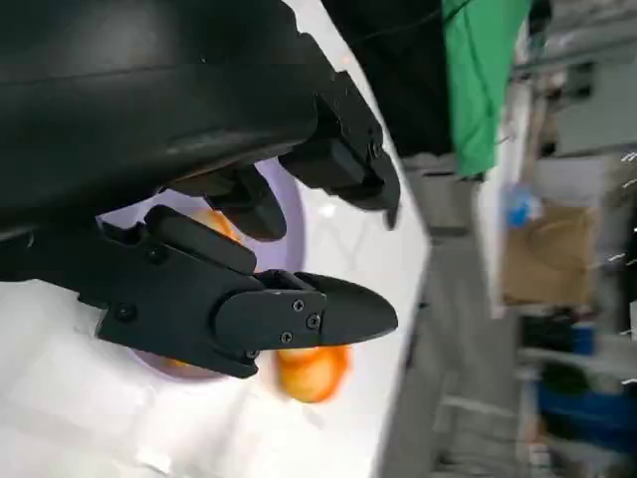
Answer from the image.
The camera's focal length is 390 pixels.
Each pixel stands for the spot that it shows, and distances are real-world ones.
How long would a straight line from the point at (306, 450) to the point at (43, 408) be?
Looks like 280 millimeters.

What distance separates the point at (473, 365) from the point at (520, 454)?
They're about 950 millimeters apart.

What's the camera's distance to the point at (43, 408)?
It's roughly 206 millimeters from the lens.

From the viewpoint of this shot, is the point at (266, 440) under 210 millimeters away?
no

